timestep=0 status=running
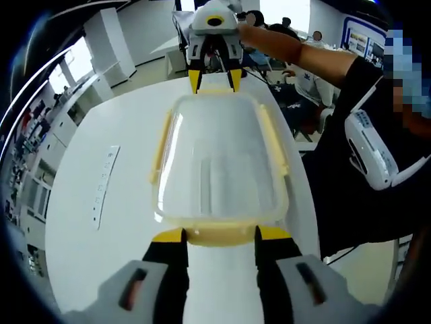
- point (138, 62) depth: 128 inches
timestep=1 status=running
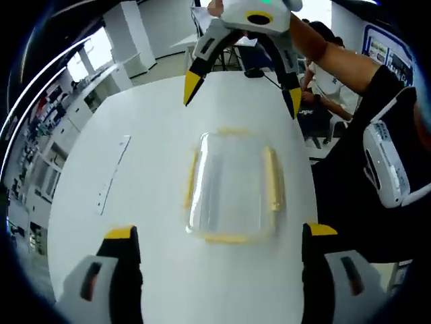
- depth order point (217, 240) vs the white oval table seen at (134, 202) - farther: the white oval table seen at (134, 202)
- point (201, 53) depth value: 6 inches
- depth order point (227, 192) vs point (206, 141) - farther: point (206, 141)
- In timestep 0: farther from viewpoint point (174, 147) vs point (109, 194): point (109, 194)
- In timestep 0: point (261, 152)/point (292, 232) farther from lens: point (292, 232)
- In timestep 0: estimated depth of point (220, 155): 7 inches
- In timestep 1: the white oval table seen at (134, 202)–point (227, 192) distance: 9 inches
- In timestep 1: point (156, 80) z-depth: 96 inches
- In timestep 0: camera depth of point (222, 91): 8 inches
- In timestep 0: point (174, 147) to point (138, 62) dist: 202 inches
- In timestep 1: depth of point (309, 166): 12 inches
